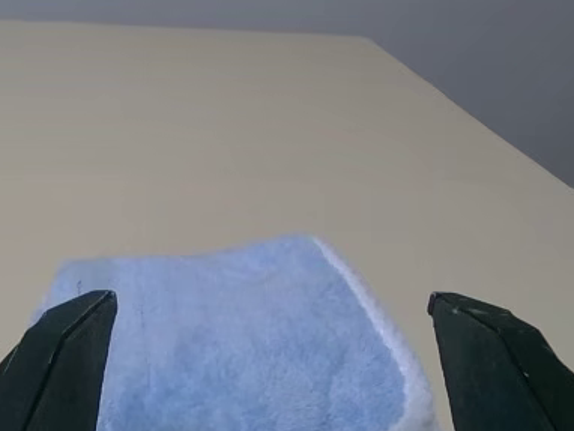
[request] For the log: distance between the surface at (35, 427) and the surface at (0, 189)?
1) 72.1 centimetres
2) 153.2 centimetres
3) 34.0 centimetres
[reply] 3
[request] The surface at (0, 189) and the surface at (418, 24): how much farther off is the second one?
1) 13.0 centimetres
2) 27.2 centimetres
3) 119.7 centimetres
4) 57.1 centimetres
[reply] 4
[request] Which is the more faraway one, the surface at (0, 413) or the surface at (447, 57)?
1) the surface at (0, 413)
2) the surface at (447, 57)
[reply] 2
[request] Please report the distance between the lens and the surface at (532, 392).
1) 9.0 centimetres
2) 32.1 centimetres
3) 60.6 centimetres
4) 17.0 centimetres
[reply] 1
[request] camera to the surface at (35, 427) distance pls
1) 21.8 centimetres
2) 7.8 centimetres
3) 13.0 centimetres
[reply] 2
